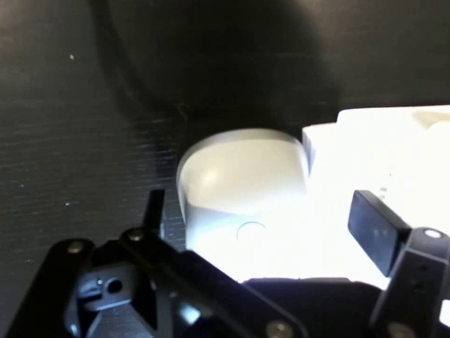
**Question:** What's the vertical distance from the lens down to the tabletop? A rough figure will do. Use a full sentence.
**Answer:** The lens's height over the tabletop is 16 centimetres.

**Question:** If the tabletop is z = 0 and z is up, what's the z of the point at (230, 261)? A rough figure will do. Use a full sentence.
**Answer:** Measured up from the tabletop, the point at (230, 261) is at 4 centimetres.

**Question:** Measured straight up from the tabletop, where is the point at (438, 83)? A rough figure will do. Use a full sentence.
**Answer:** Measured up from the tabletop, the point at (438, 83) is at 0 centimetres.

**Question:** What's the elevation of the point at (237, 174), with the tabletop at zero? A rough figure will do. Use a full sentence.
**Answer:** Measured up from the tabletop, the point at (237, 174) is at 3 centimetres.

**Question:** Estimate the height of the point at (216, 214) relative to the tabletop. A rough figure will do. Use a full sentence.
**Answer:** Measured up from the tabletop, the point at (216, 214) is at 3 centimetres.

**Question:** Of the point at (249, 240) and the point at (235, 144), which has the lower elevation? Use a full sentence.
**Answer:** The one that's lower is the point at (235, 144).

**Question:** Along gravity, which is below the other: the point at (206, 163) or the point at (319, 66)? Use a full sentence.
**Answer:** The one that's lower is the point at (319, 66).

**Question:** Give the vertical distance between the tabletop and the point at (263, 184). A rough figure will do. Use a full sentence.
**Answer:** Measured up from the tabletop, the point at (263, 184) is at 3 centimetres.

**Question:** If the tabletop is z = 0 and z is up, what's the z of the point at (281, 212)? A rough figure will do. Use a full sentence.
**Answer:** Measured up from the tabletop, the point at (281, 212) is at 3 centimetres.

